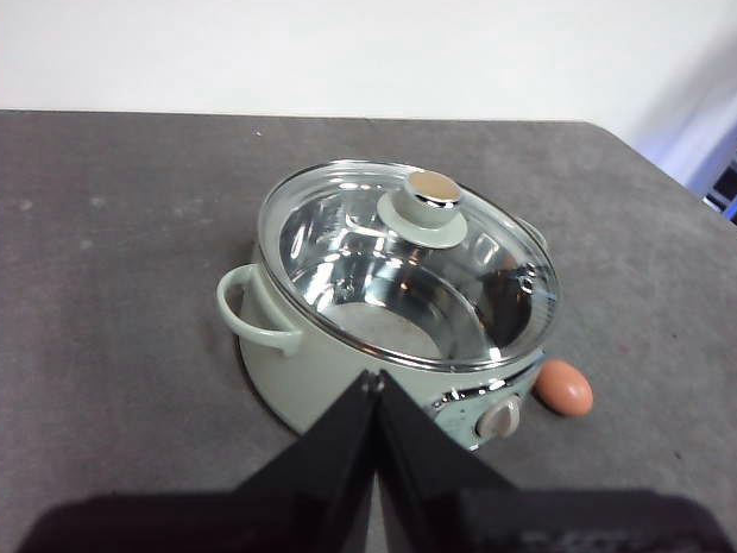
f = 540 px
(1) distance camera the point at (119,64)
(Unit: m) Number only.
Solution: 0.712
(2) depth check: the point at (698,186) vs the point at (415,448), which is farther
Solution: point at (698,186)
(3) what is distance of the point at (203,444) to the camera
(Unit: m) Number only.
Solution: 0.409
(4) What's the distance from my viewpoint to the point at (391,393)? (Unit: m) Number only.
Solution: 0.116
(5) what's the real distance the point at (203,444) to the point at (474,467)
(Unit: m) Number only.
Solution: 0.367
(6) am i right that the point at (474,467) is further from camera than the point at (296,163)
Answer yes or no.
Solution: No
